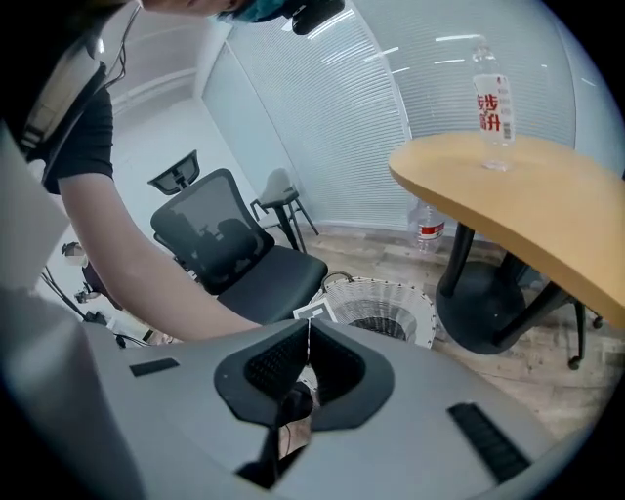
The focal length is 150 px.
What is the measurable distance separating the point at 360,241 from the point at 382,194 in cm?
43.6

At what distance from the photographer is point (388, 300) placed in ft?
1.72

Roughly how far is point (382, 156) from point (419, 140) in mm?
483

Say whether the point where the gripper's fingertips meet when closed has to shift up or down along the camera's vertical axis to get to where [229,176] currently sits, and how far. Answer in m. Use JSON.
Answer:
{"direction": "up", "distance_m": 0.464}

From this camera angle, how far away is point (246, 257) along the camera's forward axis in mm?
795

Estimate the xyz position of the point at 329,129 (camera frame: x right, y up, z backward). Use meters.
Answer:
(0.140, 0.922, -0.963)

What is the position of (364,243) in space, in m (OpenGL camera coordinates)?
(0.459, 0.037, -1.231)

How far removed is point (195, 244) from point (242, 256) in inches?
10.16

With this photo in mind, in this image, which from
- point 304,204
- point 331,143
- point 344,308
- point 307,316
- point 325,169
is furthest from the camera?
point 304,204

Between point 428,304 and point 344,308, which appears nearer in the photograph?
point 428,304

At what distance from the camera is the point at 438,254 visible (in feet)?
2.75

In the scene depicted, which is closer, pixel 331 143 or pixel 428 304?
pixel 428 304

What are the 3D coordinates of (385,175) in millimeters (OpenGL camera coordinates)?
(545, 538, -963)

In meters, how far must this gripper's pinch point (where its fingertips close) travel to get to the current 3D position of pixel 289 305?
0.43

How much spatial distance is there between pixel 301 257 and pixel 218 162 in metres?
2.34

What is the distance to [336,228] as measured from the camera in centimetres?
158.6

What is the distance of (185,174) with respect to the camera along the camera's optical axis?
68.8cm

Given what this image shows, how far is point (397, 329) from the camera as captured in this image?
565mm

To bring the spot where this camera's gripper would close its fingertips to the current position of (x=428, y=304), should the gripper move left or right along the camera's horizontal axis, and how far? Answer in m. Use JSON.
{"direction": "right", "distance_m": 0.353}

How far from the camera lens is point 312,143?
1.13m

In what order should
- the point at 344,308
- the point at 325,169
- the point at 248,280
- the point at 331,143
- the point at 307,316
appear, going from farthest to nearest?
the point at 325,169
the point at 331,143
the point at 248,280
the point at 344,308
the point at 307,316

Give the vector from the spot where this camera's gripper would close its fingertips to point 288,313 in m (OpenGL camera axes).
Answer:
(-0.072, -0.176, -0.376)

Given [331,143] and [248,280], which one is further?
[331,143]

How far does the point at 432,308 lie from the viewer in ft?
1.09

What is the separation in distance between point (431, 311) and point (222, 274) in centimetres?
91.7

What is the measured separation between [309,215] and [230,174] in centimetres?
116.3

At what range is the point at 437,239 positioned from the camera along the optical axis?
0.79 m
